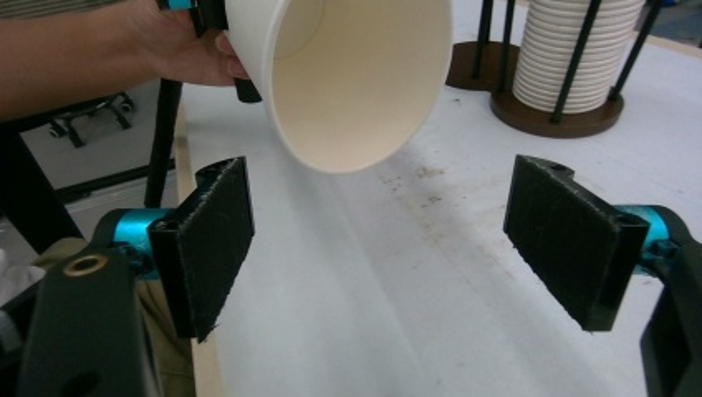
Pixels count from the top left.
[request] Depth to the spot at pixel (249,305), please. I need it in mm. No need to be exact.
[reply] 210 mm.
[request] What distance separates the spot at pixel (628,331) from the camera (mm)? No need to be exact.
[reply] 174 mm.
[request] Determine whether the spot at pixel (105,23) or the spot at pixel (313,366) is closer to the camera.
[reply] The spot at pixel (313,366).
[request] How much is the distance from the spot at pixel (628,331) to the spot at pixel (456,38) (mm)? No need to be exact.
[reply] 409 mm.
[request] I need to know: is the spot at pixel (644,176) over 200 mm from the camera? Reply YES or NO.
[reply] YES.
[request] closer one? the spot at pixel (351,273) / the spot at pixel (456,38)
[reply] The spot at pixel (351,273).
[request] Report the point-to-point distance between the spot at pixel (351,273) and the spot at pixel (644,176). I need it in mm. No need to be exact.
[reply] 216 mm.
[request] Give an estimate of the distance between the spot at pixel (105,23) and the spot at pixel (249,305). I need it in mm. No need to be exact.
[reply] 235 mm.
